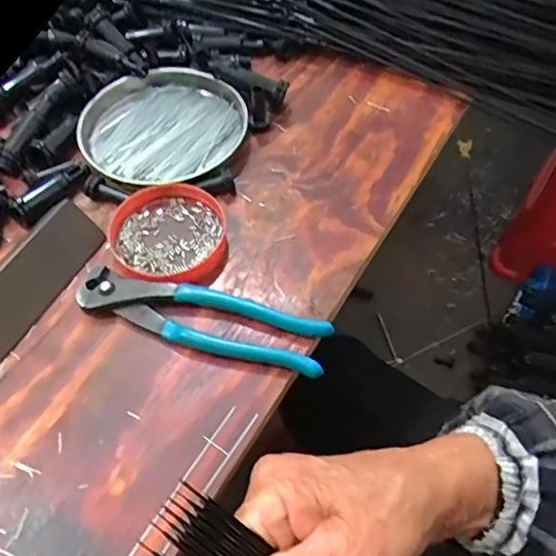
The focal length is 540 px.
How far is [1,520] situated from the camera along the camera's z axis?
0.28 meters

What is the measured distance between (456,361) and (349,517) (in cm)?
103.3

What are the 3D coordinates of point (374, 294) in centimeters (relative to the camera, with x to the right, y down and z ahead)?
(22.5, 3.9, 125.2)

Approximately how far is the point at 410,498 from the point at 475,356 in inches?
40.04

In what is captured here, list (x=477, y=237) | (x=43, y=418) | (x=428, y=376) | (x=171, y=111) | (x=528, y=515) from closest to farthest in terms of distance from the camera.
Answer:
(x=528, y=515) → (x=43, y=418) → (x=171, y=111) → (x=428, y=376) → (x=477, y=237)

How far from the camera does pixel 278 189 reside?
422mm

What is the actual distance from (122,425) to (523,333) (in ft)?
3.30

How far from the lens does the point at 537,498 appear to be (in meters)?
0.26

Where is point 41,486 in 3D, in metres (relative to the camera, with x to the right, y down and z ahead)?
(-0.130, 0.115, 0.294)

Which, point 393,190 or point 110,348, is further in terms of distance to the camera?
point 393,190

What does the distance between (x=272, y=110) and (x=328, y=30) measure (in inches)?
5.08

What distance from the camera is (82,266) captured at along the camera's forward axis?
1.247 feet

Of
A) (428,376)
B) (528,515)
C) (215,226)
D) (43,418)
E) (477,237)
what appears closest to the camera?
(528,515)

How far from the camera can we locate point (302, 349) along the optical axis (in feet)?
1.12

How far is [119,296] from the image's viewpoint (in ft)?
1.15

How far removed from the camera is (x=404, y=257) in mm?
1278

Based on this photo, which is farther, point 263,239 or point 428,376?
point 428,376

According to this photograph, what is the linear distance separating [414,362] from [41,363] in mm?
990

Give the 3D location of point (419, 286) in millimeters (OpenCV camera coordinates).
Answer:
(332, 21, 1256)

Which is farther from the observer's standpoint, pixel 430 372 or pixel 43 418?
pixel 430 372

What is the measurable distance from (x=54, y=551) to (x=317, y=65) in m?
0.45

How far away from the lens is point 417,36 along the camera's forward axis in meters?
0.53

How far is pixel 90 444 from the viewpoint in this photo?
0.31 m
